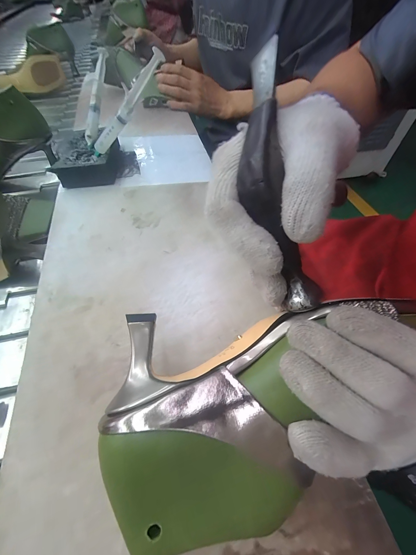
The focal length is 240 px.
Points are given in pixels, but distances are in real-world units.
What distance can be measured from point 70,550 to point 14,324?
23.6 centimetres

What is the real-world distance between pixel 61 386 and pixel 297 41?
29.12 inches

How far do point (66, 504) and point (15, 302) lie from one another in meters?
0.249

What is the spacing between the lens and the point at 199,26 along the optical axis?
0.654m

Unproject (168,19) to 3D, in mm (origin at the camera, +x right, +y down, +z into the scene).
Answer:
(-288, -1864, 1705)

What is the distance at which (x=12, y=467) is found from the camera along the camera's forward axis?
0.549 feet

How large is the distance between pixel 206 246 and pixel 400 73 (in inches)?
10.98

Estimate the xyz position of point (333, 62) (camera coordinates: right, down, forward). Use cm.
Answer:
(16.1, -27.6, 30.3)

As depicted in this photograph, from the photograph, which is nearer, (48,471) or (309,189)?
(309,189)

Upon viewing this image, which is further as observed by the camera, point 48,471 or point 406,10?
point 406,10

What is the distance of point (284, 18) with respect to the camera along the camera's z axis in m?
0.488

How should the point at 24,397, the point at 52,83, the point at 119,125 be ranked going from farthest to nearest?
the point at 52,83 > the point at 119,125 > the point at 24,397

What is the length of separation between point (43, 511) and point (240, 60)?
2.751ft

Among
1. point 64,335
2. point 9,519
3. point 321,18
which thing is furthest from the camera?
point 321,18

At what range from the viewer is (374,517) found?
0.498 feet

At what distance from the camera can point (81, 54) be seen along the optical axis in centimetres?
98.2

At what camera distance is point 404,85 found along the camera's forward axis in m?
0.266

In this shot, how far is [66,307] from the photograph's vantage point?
0.794 feet

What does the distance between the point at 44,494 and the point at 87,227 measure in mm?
268

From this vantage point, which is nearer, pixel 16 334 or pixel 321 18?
pixel 16 334

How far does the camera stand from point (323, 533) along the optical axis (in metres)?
0.148

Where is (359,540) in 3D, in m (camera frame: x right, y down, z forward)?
(0.094, 0.163, 0.147)

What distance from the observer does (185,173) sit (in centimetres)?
39.0
